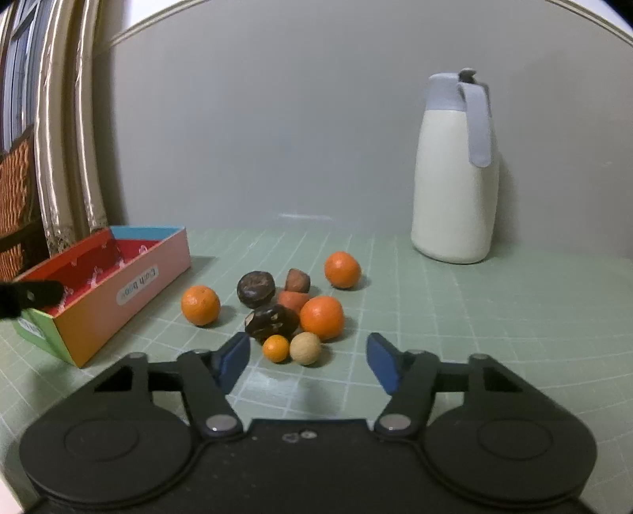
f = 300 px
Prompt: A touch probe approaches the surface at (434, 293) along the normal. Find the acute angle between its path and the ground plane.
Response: 90 deg

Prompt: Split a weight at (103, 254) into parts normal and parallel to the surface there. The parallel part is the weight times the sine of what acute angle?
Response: 85 deg

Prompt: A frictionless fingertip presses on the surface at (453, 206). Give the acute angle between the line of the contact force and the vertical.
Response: 89 deg

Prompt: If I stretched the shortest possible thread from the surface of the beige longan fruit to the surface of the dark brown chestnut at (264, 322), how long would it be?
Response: 13 mm

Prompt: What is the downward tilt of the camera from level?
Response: 23 deg

